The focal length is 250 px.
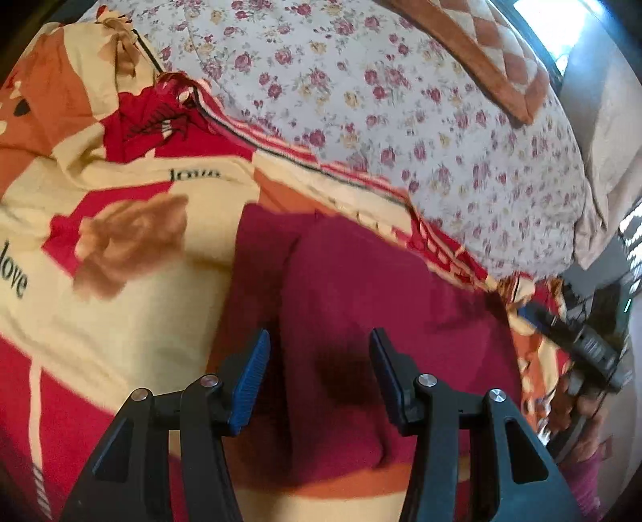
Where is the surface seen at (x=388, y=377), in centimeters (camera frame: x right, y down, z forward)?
(2.5, 4.0, 8.3)

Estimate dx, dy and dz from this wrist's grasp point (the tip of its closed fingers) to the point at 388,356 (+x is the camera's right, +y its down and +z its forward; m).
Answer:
(0.027, 0.000, -0.039)

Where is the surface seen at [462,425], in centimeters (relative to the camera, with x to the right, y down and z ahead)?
(4.8, 5.3, 6.1)

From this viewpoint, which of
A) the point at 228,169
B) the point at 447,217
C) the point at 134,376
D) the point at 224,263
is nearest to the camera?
the point at 134,376

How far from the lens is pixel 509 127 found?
12.83 inches

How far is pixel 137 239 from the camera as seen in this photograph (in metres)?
0.146

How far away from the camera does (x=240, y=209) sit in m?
0.221

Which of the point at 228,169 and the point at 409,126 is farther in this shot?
the point at 409,126

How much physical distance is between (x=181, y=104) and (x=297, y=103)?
15.9 centimetres

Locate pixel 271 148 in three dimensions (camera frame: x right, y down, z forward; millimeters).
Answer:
(-66, -160, 296)

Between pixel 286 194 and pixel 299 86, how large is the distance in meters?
0.165

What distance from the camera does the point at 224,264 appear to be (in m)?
0.178

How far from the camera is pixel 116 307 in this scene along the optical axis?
0.380 feet

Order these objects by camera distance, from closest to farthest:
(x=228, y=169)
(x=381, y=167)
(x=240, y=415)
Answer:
1. (x=240, y=415)
2. (x=228, y=169)
3. (x=381, y=167)

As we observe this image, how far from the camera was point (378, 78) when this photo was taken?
278 mm

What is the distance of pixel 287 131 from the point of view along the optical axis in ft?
0.989

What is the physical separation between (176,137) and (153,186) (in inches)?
3.72

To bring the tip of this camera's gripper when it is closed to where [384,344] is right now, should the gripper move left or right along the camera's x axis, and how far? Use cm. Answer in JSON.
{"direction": "right", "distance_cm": 2.7}

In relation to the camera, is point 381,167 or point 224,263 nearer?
point 224,263

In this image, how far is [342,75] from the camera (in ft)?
0.898

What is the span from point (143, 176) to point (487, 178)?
555mm

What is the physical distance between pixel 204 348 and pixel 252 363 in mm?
72

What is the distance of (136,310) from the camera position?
12.2cm

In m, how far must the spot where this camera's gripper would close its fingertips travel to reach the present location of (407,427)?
0.075

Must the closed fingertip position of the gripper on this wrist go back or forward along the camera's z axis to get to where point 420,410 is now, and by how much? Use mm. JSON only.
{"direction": "back", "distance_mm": 65}

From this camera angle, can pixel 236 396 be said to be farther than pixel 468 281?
No

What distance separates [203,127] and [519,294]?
0.740 m
